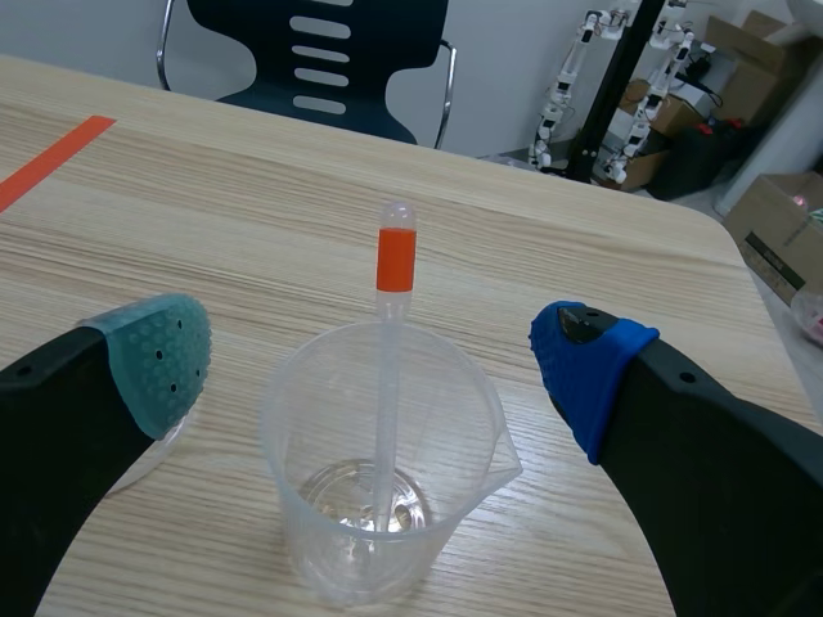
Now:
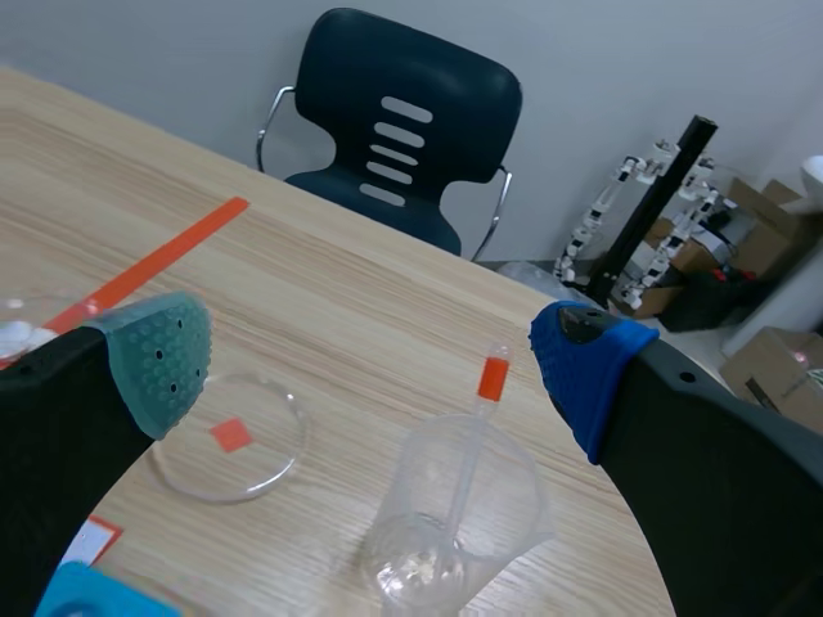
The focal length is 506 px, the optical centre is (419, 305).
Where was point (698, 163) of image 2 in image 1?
[668, 4]
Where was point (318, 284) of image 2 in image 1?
[208, 201]
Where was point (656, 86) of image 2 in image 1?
out of view
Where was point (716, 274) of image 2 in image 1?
[702, 129]
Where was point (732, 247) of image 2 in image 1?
[715, 96]
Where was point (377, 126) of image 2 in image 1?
[293, 22]
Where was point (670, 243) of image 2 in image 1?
[648, 104]
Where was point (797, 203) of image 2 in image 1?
[783, 32]
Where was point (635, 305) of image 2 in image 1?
[620, 179]
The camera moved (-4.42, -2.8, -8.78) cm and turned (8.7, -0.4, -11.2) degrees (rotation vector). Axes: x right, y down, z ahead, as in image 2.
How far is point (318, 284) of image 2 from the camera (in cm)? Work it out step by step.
Match in image 1: (208, 201)
Lens distortion: small
Without the rotation = (208, 201) rotated by (-8.7, 0.4, 11.2) degrees = (233, 242)
Disparity in x = 233 - 318 = -85 px
Pixels from centre = 233 - 419 = -186 px
Depth = (focal length * move right - pixels from centre * move ahead) / disparity = (506 * (-4.42) - (-186) * (-8.78)) / (-85) = (-2236.52 - 1633.08) / (-85) = -3869.6 / (-85) = 45.5 cm
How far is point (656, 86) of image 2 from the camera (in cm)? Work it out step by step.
Match in image 1: out of view, so can't triangulate
Depth by eye ≈ 150.1 cm
